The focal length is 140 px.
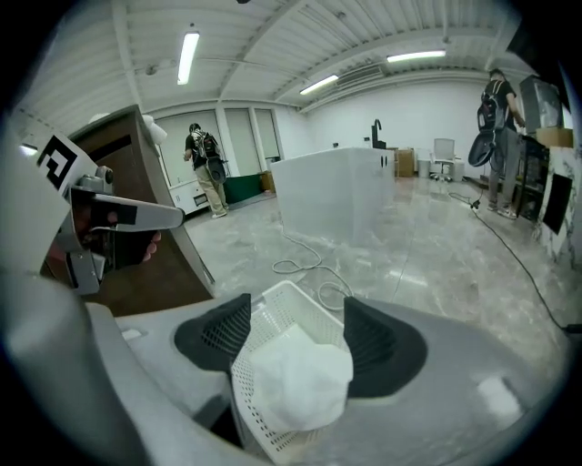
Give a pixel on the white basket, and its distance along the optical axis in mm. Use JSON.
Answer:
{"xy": [274, 319], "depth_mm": 376}

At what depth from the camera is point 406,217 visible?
1007 millimetres

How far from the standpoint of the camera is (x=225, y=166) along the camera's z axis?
3335mm

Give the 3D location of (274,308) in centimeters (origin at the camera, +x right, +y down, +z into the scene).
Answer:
(-5.9, 23.3, 37.1)

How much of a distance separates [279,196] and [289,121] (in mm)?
4642

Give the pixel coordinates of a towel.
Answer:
[296, 377]

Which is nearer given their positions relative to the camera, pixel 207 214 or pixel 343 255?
pixel 343 255

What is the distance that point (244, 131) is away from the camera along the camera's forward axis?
11.268 ft

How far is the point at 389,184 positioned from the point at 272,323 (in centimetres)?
173.0

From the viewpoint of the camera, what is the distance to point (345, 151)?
2.014ft

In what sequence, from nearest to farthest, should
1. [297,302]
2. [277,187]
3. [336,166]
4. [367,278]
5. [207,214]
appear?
[297,302] → [367,278] → [336,166] → [277,187] → [207,214]

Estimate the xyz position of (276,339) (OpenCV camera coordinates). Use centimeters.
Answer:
(-5.7, 36.6, 38.1)

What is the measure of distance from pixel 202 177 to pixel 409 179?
4123 millimetres

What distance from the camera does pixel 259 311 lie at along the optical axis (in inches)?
13.60

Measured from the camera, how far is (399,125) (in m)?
2.660

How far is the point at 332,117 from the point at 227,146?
11.679 feet

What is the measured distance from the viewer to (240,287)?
68.2 centimetres

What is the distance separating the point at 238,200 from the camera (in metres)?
3.134

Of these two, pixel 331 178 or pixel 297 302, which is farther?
pixel 331 178
